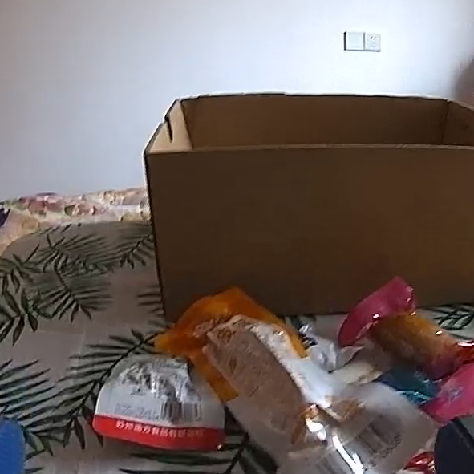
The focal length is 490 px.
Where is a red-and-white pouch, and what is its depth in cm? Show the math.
Position in the image: (160, 403)
Edges: (99, 391), (225, 412)
Span in the image = sqrt((225 - 99)^2 + (412 - 391)^2) = 128 px
Actual span ≈ 6.6 cm
Distance = focal length * actual span / span in the image = 490 * 6.6 / 128 = 25.3 cm
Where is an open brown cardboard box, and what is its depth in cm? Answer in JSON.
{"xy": [356, 219], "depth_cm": 30.7}
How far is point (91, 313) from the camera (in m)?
0.360
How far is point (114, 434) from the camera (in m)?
0.227
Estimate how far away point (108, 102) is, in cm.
199.4
